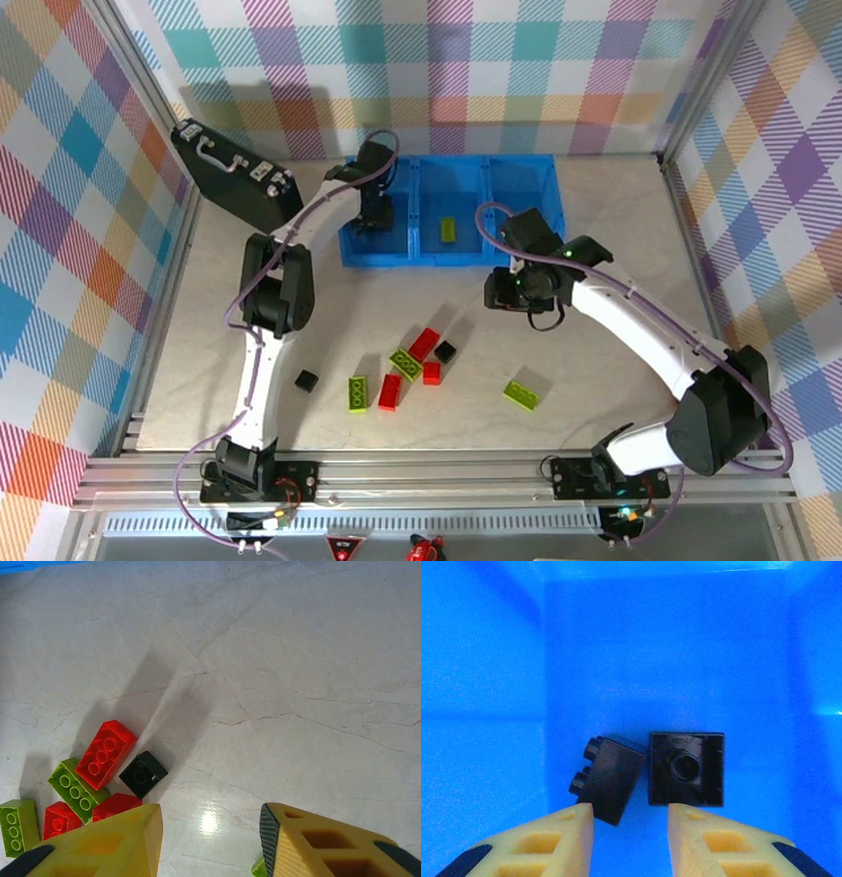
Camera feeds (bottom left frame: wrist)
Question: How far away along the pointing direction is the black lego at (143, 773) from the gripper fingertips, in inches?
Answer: roughly 4.9 inches

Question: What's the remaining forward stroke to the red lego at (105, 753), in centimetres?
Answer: roughly 14.0 centimetres

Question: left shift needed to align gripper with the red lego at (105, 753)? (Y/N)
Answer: Y

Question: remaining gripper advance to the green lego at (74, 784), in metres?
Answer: roughly 0.141 metres

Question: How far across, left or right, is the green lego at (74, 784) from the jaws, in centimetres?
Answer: left by 14.1 centimetres

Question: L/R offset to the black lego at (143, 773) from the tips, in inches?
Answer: left by 2.4 inches

